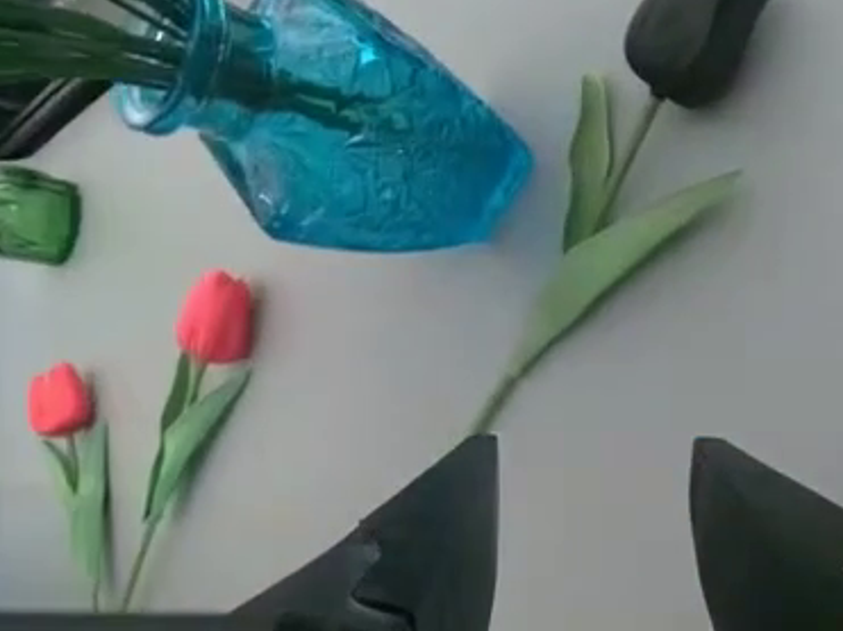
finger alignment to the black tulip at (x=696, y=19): 3.6 centimeters to the right / 6.7 centimeters up
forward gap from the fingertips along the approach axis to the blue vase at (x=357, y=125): 12.3 centimeters
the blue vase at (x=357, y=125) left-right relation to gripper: Left
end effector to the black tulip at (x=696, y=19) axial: 13.1 centimeters
